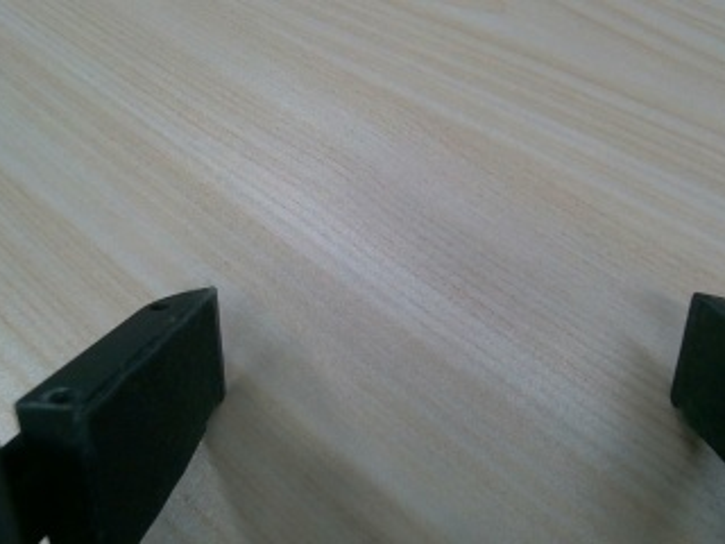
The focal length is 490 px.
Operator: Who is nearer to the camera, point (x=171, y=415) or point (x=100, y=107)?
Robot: Point (x=171, y=415)
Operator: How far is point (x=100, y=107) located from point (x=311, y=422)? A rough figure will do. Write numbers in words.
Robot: Four inches
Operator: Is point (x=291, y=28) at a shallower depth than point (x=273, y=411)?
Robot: Nope
